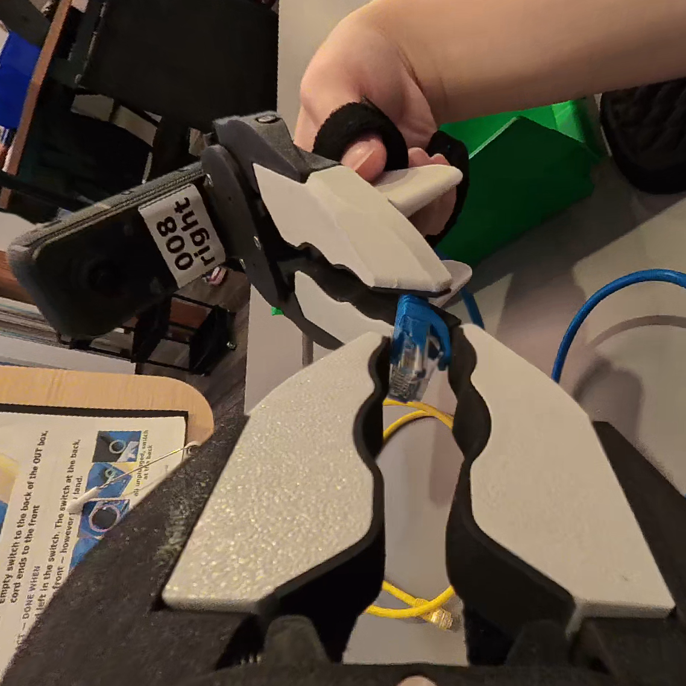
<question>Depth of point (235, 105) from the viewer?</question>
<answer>about 1.412 meters</answer>
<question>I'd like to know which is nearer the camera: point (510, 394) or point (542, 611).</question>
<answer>point (542, 611)</answer>
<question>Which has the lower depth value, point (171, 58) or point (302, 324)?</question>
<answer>point (302, 324)</answer>
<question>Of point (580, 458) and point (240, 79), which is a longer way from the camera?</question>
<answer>point (240, 79)</answer>
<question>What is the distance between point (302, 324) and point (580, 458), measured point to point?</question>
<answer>about 0.161 meters</answer>
